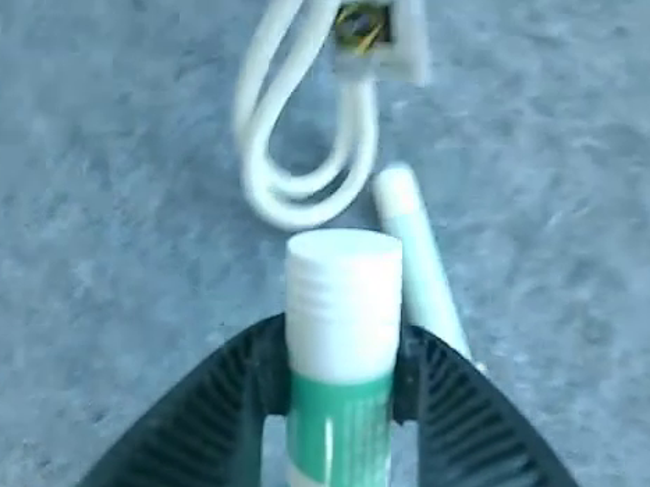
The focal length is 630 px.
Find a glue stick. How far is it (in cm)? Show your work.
Location: (341, 416)
Edge pixels: (291, 388), (391, 388)
Apparent size = 391 - 291 = 100 px
Real size ~ 1.9 cm
Depth = focal length * real size / apparent size = 630 * 1.9 / 100 = 12.0 cm
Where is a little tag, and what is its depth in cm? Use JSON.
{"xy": [373, 28], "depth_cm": 14.6}
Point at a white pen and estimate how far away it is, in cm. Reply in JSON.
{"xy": [421, 270], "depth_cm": 17.7}
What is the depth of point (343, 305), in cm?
11.2
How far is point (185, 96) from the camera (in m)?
0.192
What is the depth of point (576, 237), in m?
0.186
